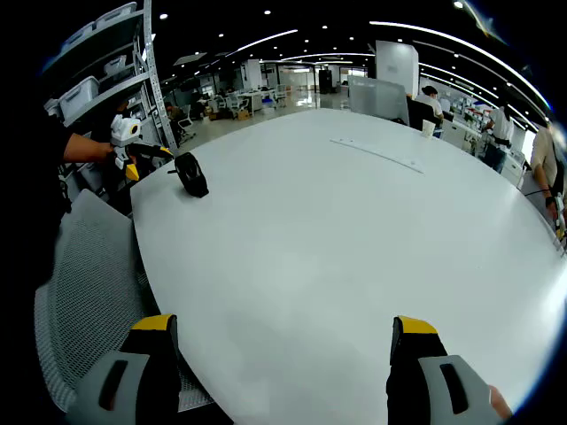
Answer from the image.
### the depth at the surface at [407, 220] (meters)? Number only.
0.259

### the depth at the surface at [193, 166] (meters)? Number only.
0.353

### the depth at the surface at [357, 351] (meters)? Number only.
0.145

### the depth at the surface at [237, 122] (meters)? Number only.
3.638

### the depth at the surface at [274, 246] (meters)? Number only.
0.249

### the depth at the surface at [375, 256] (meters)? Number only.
0.221

